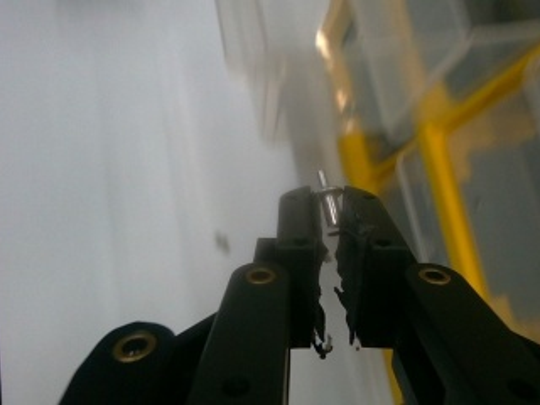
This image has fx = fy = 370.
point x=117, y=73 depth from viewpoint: 31 cm
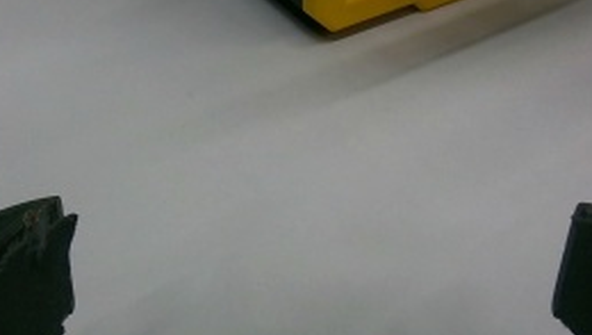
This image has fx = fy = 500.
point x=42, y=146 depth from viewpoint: 22 cm
